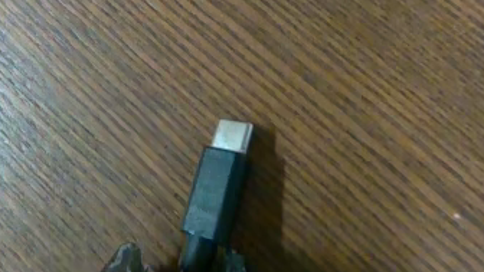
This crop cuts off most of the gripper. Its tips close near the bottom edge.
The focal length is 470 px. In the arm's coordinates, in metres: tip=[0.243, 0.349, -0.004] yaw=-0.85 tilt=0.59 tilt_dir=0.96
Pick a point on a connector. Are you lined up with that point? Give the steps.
Connector: at (218, 192)
Going straight down, the gripper lands at: (183, 268)
Error right in the image ≈ 0.007 m
Error up in the image ≈ 0.016 m
Image right, in the arm's axes = (cos(yaw), sin(yaw)) = (cos(-0.85), sin(-0.85)) = (0.660, -0.751)
Image up, in the arm's axes = (-sin(yaw), cos(yaw)) = (0.751, 0.660)
Move = error right × image right + error up × image up = 0.007 × (0.660, -0.751) + 0.016 × (0.751, 0.660) = (0.017, 0.005) m
New position = tip + move = (0.243, 0.349) + (0.017, 0.005) = (0.260, 0.354) m
Length of the move = √(0.017² + 0.005²) = 0.018 m
Lined up (within 0.02 m)? 0.018 < 0.02, so yes
